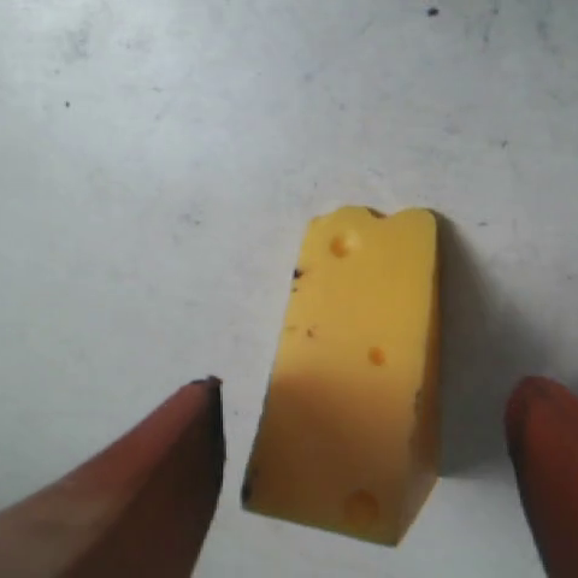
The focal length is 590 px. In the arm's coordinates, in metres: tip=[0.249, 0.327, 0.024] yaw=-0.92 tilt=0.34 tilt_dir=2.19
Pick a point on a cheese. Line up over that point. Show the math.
Cheese: at (343, 460)
Where the gripper would land: (372, 421)
Offset right in the picture ≈ -0.002 m
Offset up in the picture ≈ -0.001 m
Picture right, in the arm's axes = (cos(yaw), sin(yaw)) = (cos(-0.92), sin(-0.92)) = (0.606, -0.796)
Picture up, in the arm's axes = (-sin(yaw), cos(yaw)) = (0.796, 0.606)
Move = offset right × picture right + offset up × picture up = -0.002 × (0.606, -0.796) + (-0.001) × (0.796, 0.606) = (-0.002, 0.001) m
Target = tip + move = (0.249, 0.327) + (-0.002, 0.001) = (0.247, 0.328) m
Distance to move = √((-0.002)² + 0.001²) = 0.002 m
Lined up before moving (within 0.02 m)? 0.002 < 0.02, so yes
